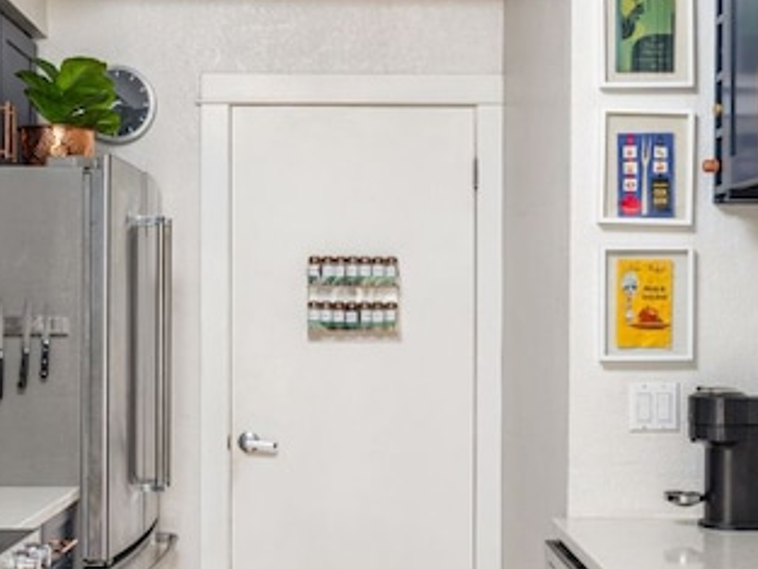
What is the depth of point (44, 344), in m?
3.34
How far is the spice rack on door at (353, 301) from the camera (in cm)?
421.1
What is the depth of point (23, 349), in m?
3.34
